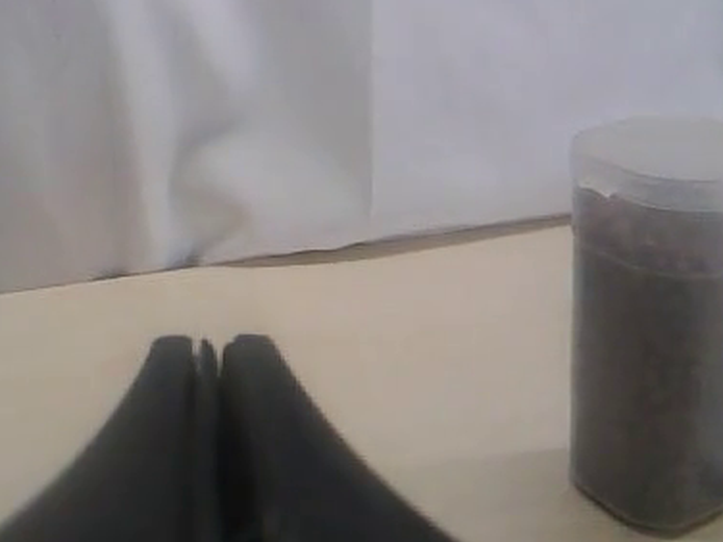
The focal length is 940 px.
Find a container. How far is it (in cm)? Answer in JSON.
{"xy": [679, 198], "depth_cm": 38.4}
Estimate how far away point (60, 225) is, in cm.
71.5
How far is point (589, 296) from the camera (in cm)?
43.0
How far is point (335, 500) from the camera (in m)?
0.078
